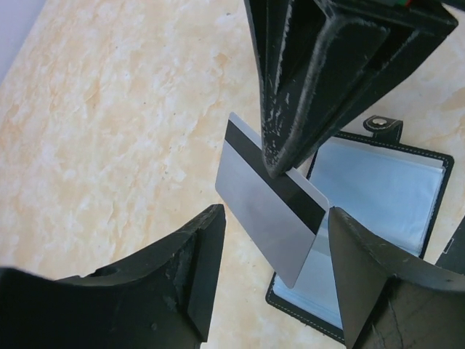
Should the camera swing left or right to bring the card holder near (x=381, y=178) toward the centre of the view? right
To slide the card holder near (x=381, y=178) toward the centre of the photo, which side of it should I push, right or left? right
